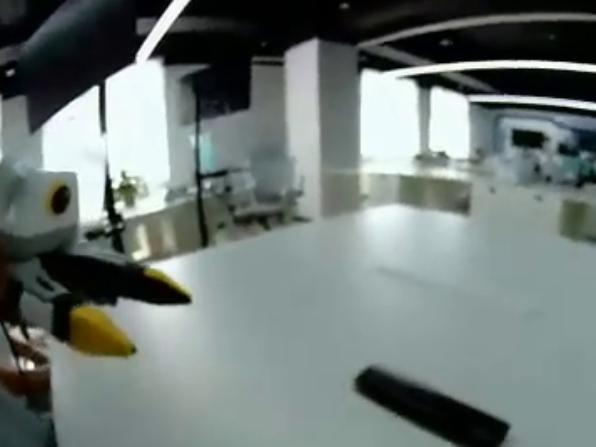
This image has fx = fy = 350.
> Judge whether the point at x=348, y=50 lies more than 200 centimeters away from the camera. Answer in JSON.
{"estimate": true}
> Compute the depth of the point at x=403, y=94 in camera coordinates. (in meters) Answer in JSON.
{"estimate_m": 4.298}
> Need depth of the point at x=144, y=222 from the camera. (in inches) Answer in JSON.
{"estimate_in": 86.6}
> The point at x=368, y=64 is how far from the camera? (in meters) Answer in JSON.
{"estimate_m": 4.045}
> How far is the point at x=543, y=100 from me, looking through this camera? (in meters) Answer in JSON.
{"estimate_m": 3.698}
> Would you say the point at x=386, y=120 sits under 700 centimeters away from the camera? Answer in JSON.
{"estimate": true}
